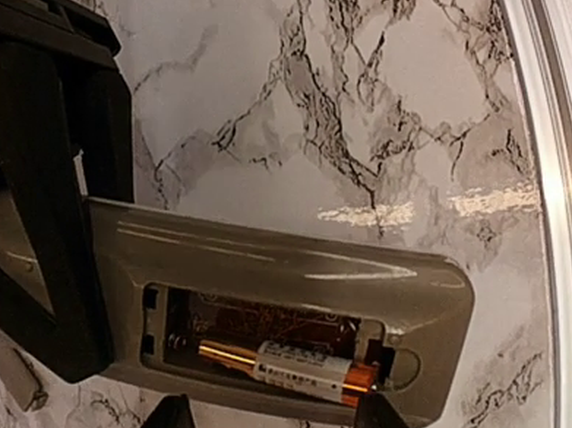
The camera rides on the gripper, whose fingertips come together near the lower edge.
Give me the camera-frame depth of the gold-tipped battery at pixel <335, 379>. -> The gold-tipped battery at pixel <335, 379> has a depth from the camera of 0.104 m.
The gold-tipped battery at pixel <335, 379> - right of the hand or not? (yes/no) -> yes
